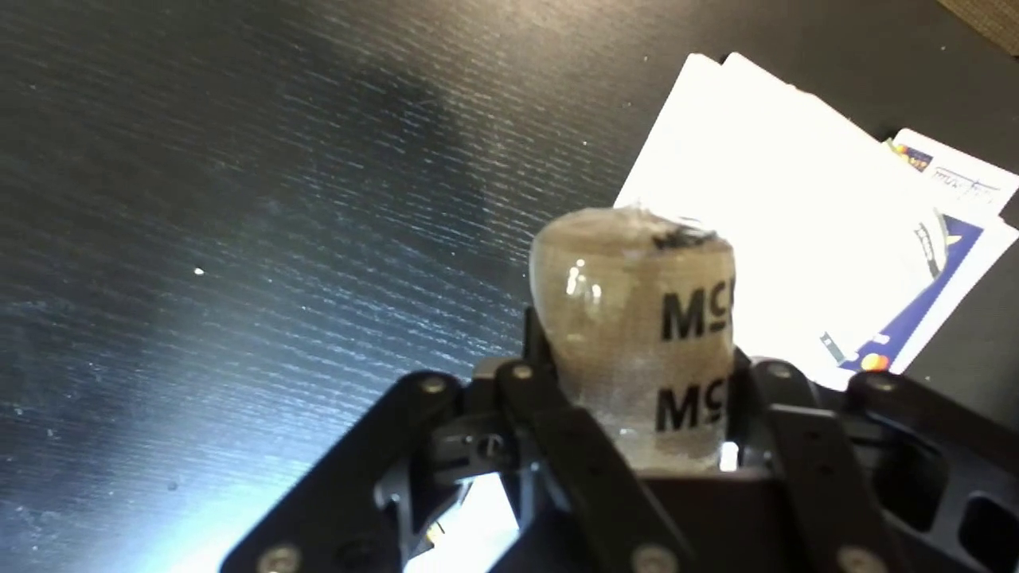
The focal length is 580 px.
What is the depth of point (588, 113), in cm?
25.8
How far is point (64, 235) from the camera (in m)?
0.24
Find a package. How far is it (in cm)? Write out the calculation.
Pixel: (621, 343)
Edges: (545, 341), (732, 339)
Size in pixels = √((732 − 545)² + (341 − 339)²) = 187 px
Real size ≈ 4.4 cm
Distance = focal length × real size ÷ size in pixels = 580 × 4.4 ÷ 187 = 13.6 cm
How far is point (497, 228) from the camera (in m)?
0.27
